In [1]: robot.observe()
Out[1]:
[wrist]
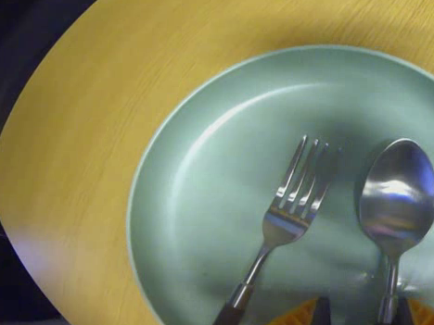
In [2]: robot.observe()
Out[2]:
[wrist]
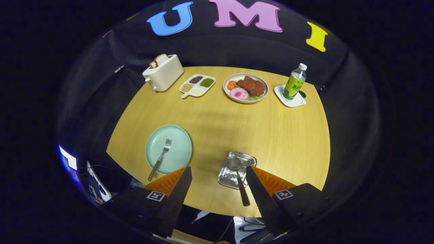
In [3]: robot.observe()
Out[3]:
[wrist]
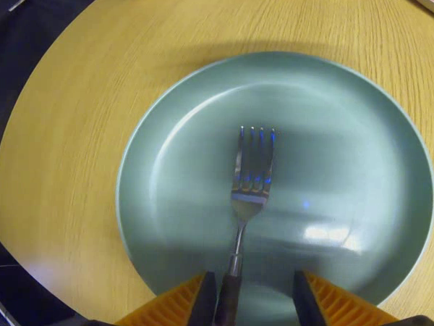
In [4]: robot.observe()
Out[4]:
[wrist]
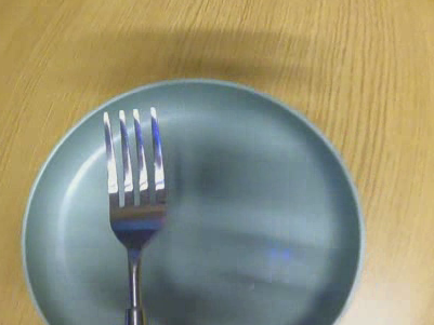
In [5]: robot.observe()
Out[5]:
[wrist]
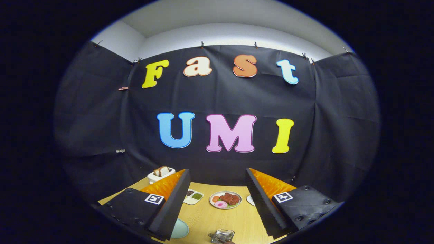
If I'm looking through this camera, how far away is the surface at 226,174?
0.787 m
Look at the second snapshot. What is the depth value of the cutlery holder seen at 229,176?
0.290 m
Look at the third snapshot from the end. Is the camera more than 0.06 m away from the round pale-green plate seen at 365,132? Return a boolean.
True
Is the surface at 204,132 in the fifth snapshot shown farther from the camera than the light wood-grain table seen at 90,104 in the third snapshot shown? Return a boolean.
True
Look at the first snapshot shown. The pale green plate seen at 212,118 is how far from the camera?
0.182 m
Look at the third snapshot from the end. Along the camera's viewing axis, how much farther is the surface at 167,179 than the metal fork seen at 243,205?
0.025 m
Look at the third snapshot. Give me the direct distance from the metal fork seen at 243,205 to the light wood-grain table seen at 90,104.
0.206 m
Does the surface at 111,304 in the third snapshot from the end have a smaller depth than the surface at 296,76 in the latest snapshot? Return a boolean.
True
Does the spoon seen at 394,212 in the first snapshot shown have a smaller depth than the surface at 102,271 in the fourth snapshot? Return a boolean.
True
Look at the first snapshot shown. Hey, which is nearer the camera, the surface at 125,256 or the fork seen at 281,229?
The fork seen at 281,229
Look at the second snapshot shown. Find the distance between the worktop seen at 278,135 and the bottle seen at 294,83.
0.237 m
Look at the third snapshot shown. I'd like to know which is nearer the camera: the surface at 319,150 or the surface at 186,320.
The surface at 186,320
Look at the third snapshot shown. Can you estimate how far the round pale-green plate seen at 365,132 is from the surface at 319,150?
0.036 m
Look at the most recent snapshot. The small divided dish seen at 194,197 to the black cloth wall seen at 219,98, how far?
0.785 m
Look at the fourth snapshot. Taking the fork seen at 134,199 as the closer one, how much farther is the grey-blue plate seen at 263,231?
0.044 m
